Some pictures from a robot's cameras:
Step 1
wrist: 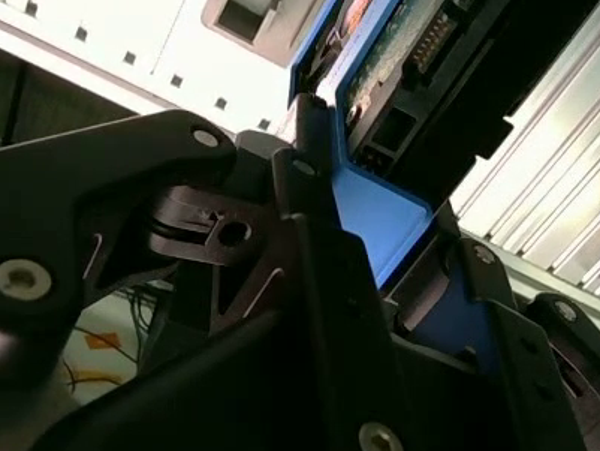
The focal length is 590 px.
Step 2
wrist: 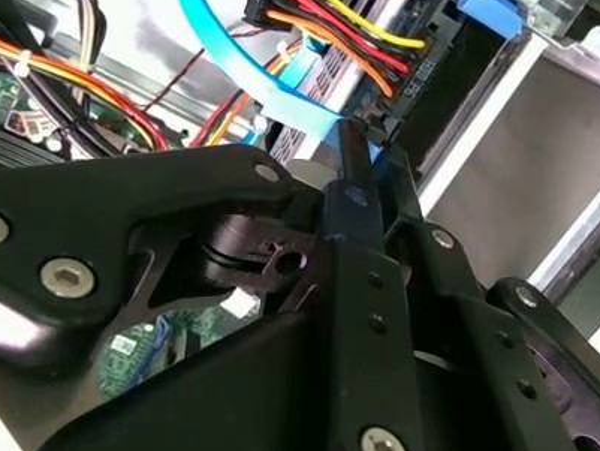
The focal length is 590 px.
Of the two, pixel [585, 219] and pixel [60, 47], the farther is pixel [60, 47].
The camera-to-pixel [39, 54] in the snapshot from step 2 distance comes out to 20.7 cm.
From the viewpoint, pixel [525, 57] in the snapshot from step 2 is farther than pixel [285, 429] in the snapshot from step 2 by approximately 8.8 cm.
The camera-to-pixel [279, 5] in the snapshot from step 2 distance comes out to 15.2 cm.
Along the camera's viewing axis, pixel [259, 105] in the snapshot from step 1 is 49.0 cm out.
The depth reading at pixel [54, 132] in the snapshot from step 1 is 139.8 cm.
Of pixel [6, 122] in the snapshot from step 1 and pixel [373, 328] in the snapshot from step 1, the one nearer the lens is pixel [373, 328] in the snapshot from step 1.
